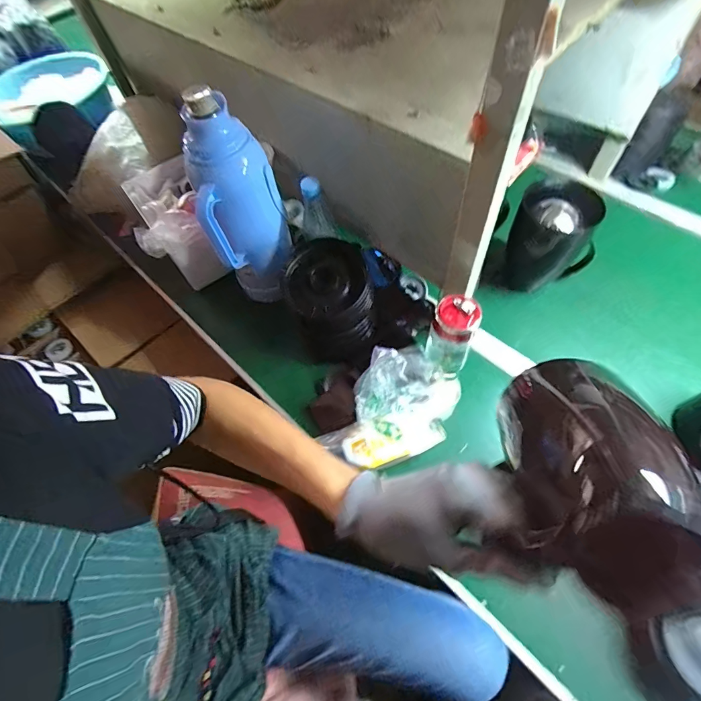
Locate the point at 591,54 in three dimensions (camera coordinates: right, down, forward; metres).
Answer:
(0.445, -0.547, 0.707)

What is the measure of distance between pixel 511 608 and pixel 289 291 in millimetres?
617

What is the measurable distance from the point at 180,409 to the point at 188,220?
45.7cm

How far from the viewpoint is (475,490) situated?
281 mm

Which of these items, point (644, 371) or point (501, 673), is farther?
point (644, 371)

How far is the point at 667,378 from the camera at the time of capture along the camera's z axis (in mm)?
673

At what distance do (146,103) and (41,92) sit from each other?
63.0 centimetres

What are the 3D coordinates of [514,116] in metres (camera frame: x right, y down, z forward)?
(0.162, -0.231, 0.379)

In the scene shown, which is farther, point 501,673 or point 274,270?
point 274,270

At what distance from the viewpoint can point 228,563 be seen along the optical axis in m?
0.497

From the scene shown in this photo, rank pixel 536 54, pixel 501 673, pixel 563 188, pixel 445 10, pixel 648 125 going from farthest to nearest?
pixel 648 125
pixel 445 10
pixel 563 188
pixel 501 673
pixel 536 54

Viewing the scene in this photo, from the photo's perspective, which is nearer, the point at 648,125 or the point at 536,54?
the point at 536,54

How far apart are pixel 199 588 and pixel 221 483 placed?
0.246 m

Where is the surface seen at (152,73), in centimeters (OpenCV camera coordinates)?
(-47.0, -65.9, 91.2)

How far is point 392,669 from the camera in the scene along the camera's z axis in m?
0.454

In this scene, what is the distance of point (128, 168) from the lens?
0.897 m

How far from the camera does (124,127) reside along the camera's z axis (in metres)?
0.850

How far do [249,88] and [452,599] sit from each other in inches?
32.40

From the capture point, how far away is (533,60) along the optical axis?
0.339m

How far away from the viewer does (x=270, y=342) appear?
2.654 feet

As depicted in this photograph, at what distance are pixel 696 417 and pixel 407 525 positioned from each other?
554mm

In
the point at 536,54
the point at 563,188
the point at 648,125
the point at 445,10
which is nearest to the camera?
the point at 536,54

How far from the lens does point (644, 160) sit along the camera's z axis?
88.6 centimetres
